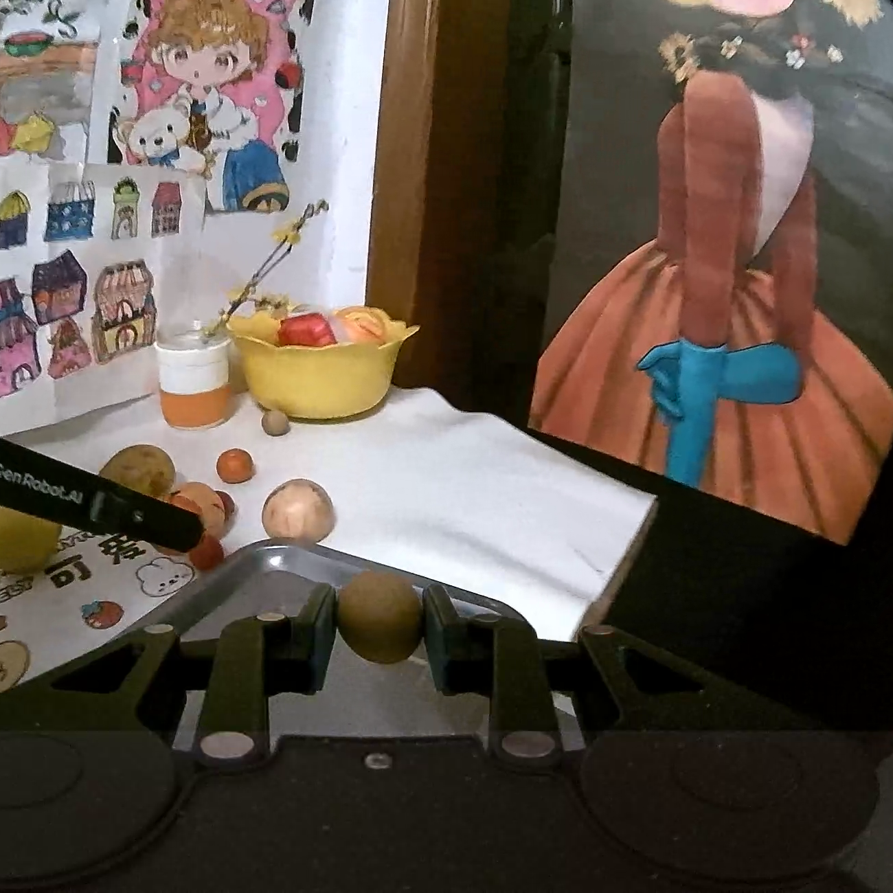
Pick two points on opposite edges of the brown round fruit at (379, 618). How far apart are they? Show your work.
True size: about 2.5 cm
Edge pixels: (379, 571), (379, 664)
Apparent size = 664 - 571 = 93 px
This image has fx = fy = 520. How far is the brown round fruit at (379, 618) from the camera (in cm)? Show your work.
Depth = focal length * true size / apparent size = 520 * 2.5 / 93 = 14.0 cm
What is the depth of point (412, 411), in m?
0.615
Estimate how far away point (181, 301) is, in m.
0.530
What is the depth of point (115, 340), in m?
0.475
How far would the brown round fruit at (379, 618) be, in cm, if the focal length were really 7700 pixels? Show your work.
Depth = focal length * true size / apparent size = 7700 * 2.5 / 93 = 207.0 cm
